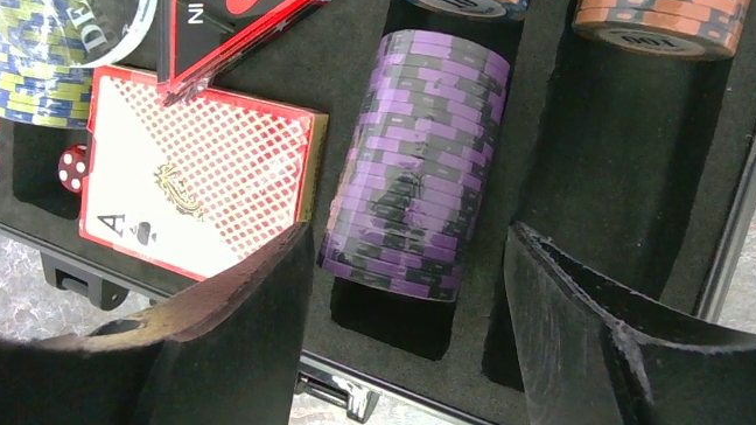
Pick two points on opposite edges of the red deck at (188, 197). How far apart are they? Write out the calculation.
Actual span ≈ 6.5 cm
Opposite edges: (172, 271), (212, 90)
Span in the image = √((212 − 172)² + (271 − 90)²) = 185 px
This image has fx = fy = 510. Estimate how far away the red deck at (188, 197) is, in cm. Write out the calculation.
Distance = focal length × actual span / span in the image = 510 × 6.5 / 185 = 17.9 cm
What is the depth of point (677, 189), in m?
0.14
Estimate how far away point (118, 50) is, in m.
0.17
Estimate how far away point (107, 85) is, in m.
0.18
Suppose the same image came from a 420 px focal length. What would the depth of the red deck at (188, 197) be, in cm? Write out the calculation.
Distance = focal length × actual span / span in the image = 420 × 6.5 / 185 = 14.8 cm
